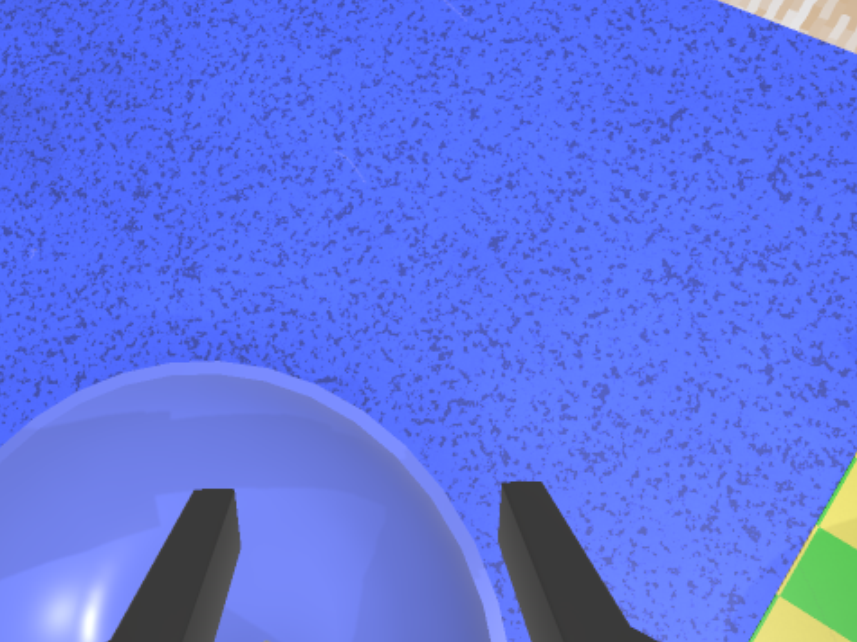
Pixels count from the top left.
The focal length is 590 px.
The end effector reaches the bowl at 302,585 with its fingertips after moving 2 cm to the left, 4 cm down and 3 cm forward.
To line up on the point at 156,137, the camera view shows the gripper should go up.
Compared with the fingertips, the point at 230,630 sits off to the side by 4 cm to the left.
